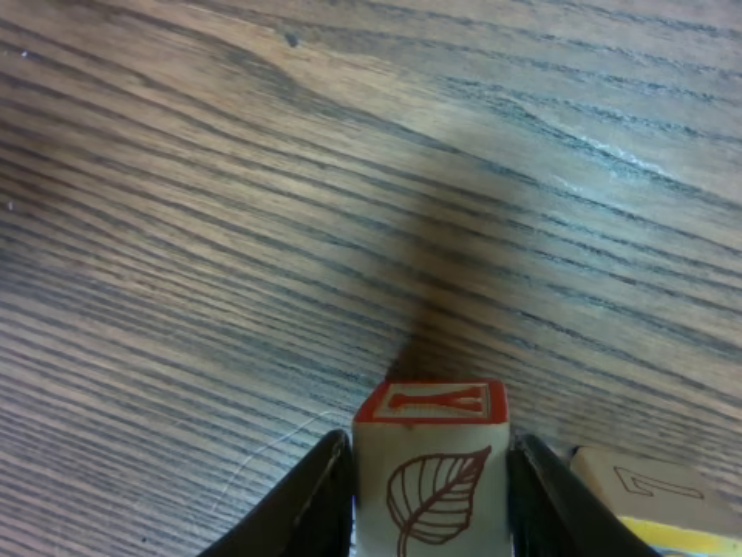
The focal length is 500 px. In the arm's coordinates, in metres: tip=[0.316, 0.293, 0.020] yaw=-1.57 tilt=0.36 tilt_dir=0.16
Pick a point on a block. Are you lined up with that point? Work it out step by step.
Block: pixel (430, 426)
Spot straight below the gripper: (430, 460)
Error right in the picture ≈ 0.001 m
Error up in the picture ≈ 0.010 m
Picture right, in the arm's axes = (cos(yaw), sin(yaw)) = (cos(-1.57), sin(-1.57)) = (0.001, -1.000)
Picture up, in the arm's axes = (-sin(yaw), cos(yaw)) = (1.000, 0.001)
Move = error right × picture right + error up × picture up = 0.001 × (0.001, -1.000) + 0.010 × (1.000, 0.001) = (0.010, -0.001) m
New position = tip + move = (0.316, 0.293) + (0.010, -0.001) = (0.326, 0.292) m
Length of the move = √(0.010² + (-0.001)²) = 0.010 m
Lined up (within 0.02 m)? 0.010 < 0.02, so yes
